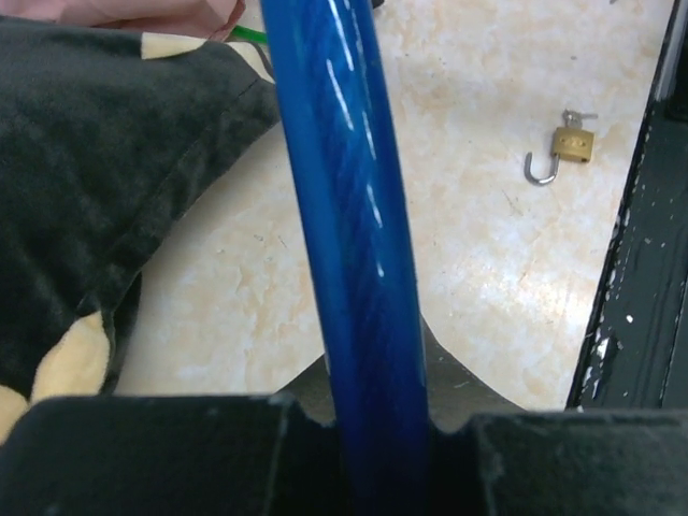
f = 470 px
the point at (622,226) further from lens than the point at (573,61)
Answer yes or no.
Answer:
no
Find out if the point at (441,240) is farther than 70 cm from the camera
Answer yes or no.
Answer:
no
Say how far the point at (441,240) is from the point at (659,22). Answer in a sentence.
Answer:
Measured point to point, the point at (441,240) and the point at (659,22) are 36.3 cm apart.
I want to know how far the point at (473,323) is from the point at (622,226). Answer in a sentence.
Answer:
In the real scene, the point at (473,323) and the point at (622,226) are separated by 17.3 cm, point to point.
